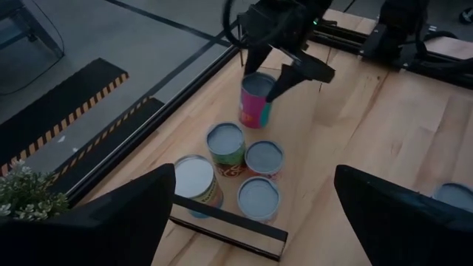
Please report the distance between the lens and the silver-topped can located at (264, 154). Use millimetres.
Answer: Roughly 395 mm from the viewpoint.
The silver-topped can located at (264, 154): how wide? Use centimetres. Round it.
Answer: 6 cm or so.
